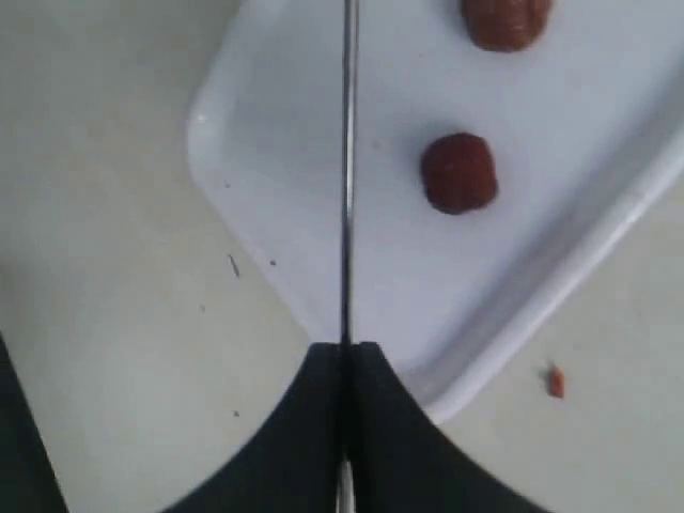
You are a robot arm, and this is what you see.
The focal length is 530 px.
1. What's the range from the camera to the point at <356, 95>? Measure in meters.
Roughly 0.22 m.
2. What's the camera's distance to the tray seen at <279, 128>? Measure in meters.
Close to 0.25 m.
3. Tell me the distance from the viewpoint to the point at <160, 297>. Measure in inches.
Estimated at 12 in.
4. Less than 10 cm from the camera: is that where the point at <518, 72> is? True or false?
false
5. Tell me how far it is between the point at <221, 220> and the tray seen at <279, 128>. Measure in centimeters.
~6 cm
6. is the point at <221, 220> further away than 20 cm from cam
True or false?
true
